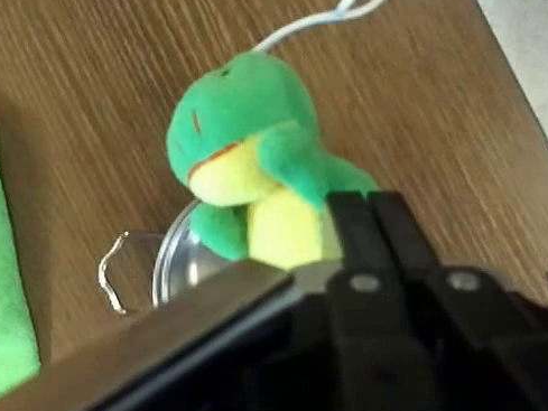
Between the spot at pixel (39, 137) and the spot at pixel (356, 398), the nearer to the camera turns out to be the spot at pixel (356, 398).
From the viewpoint of this photo, the spot at pixel (279, 308) is 11 centimetres away.
The camera is separated from the spot at pixel (149, 212) by 35 centimetres.
The z-distance from the camera to the spot at pixel (400, 59) is 33 centimetres.
The vector from the spot at pixel (279, 308) to the spot at pixel (149, 212) has a length of 24 centimetres.
Measured from the camera, the spot at pixel (166, 110) is 34 centimetres away.
Along the camera's viewing axis, the spot at pixel (392, 34) is 33 centimetres out.
